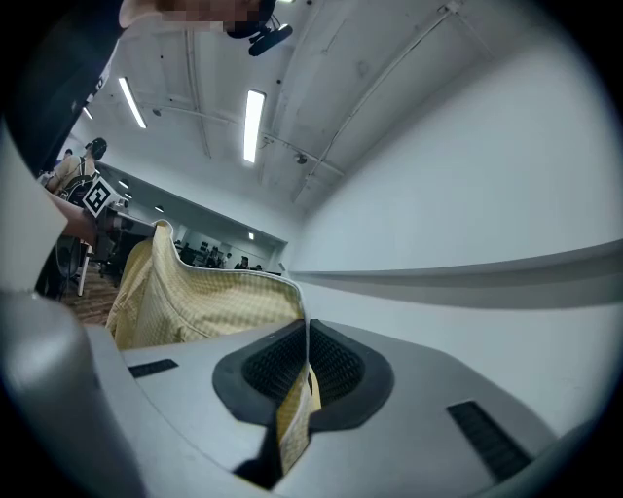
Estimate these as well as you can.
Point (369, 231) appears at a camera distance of 1.15 meters.
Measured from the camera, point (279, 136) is 2.00 meters away.
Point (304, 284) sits 2.50 meters from the camera.
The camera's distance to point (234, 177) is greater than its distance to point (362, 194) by 1.77 meters.
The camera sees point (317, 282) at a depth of 2.04 meters.
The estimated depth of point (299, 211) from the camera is 3.80 meters.
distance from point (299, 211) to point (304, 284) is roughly 2.07 meters
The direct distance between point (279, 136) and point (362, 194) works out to 1.69 meters.
